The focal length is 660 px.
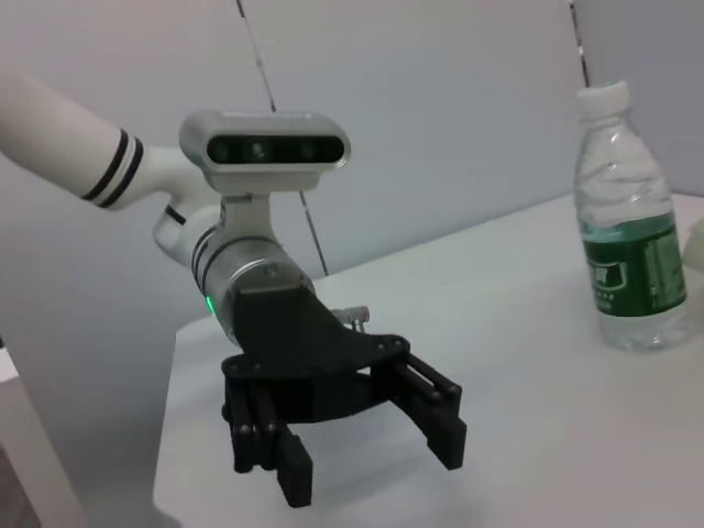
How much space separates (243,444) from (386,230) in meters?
0.600

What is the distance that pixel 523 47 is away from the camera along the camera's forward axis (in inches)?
33.32

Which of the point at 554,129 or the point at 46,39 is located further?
the point at 554,129

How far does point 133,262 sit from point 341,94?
1.065ft

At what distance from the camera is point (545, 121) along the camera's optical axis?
87.6cm

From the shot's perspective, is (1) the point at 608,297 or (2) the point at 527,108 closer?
(1) the point at 608,297

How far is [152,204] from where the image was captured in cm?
79.6

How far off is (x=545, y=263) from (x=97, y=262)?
0.515 meters

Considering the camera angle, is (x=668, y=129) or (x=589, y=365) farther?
(x=668, y=129)

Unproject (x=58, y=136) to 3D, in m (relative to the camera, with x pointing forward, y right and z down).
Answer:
(0.469, -0.209, -0.090)

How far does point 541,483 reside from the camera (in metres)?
0.357

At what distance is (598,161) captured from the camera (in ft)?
1.387

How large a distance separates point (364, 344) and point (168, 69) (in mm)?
551

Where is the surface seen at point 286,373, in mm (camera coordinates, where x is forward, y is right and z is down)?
(315, -34, 51)

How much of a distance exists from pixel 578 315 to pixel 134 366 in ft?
1.813

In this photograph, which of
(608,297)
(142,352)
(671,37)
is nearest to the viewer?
(608,297)

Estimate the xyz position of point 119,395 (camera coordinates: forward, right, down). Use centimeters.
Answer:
(84.5, -30.2, 16.3)

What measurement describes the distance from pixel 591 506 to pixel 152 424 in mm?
659

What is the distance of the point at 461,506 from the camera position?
358 mm

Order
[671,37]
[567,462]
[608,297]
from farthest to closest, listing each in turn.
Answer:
1. [671,37]
2. [608,297]
3. [567,462]

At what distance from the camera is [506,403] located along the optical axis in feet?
1.457

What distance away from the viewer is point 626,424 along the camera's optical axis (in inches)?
15.25

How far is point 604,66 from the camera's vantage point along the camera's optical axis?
2.706 ft
